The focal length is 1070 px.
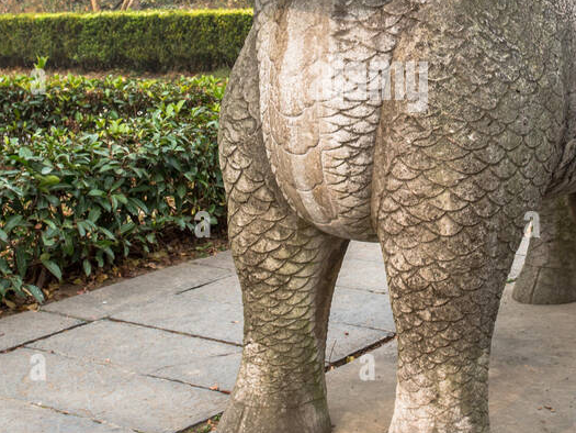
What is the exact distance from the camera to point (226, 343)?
4.21 metres

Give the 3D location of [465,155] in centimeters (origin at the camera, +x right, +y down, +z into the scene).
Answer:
(42, -14, 251)

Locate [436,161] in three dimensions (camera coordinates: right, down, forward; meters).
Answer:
(0.35, -0.13, 2.50)

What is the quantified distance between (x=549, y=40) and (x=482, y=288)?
0.66 metres

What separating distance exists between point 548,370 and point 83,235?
7.93 feet

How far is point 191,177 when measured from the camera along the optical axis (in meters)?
5.72

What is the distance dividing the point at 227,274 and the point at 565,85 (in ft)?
8.87

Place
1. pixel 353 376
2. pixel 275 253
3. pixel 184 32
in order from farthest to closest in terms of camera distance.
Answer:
pixel 184 32 > pixel 353 376 > pixel 275 253

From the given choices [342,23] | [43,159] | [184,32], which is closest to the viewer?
[342,23]

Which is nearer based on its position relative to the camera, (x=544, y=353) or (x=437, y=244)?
(x=437, y=244)

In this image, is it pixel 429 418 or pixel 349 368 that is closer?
pixel 429 418

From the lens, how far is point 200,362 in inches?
158

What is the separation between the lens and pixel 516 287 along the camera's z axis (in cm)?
456

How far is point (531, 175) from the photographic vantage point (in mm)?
2641

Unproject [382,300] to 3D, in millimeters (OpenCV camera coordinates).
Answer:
(416, 366, 4704)

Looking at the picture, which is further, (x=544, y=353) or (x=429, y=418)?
(x=544, y=353)

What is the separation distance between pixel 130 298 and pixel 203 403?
1382mm

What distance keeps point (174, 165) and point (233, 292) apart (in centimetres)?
103

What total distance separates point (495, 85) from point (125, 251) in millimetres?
3138

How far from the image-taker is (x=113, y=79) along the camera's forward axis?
8303mm

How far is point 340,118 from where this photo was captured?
2.54m

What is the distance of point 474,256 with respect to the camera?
102 inches

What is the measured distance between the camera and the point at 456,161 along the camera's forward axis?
2.50 meters
